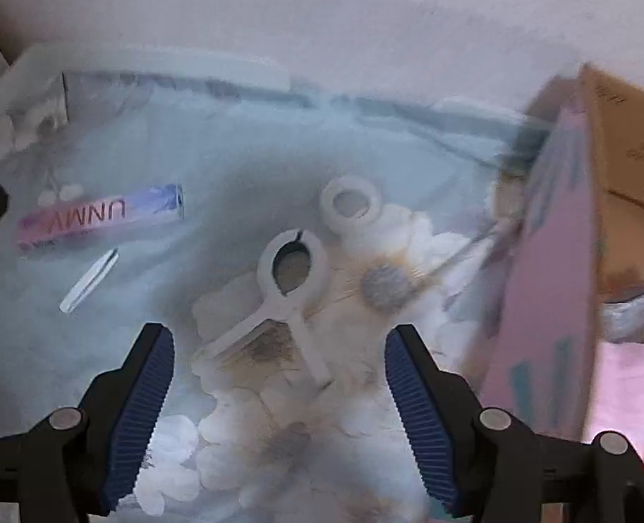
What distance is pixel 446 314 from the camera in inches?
9.52

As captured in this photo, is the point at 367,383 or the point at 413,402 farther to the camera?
the point at 367,383

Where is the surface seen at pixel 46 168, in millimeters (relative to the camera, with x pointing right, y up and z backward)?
(-210, 68, -279)

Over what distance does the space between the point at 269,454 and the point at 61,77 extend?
351 mm

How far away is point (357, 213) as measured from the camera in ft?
0.889

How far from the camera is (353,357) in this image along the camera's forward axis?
23.7 centimetres

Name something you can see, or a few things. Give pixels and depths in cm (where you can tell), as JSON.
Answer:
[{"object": "white clip", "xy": [286, 300], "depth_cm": 24.7}, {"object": "white ring", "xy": [351, 203]}, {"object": "long pink-and-blue box", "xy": [101, 217], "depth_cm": 26.0}, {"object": "small white tweezer", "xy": [90, 280], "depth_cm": 24.8}]

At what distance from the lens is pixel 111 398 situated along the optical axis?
0.262ft

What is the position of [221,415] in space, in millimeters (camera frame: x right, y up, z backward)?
(-53, -86, -226)

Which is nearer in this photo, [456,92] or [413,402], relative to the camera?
[413,402]

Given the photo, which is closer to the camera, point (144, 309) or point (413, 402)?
point (413, 402)

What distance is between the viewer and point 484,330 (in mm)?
236

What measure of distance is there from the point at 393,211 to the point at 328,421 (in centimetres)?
13.3

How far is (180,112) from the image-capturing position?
30.6cm

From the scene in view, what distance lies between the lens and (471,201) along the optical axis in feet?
0.888

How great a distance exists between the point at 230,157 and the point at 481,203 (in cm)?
17.2

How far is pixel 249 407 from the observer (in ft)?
0.751

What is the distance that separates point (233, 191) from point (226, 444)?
159 mm
